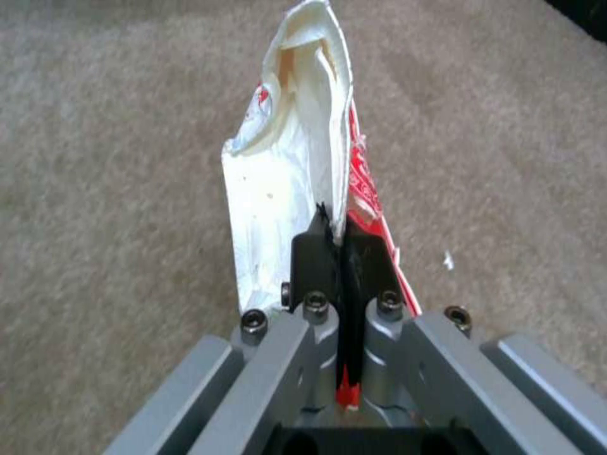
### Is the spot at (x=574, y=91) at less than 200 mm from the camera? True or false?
false

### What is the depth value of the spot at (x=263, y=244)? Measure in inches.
approximately 6 in

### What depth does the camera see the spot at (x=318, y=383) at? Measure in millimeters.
approximately 91 mm

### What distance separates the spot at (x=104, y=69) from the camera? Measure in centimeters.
approximately 22 cm

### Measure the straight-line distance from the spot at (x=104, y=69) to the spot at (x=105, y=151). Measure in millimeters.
approximately 61 mm

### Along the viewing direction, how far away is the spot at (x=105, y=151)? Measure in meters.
approximately 0.19 m

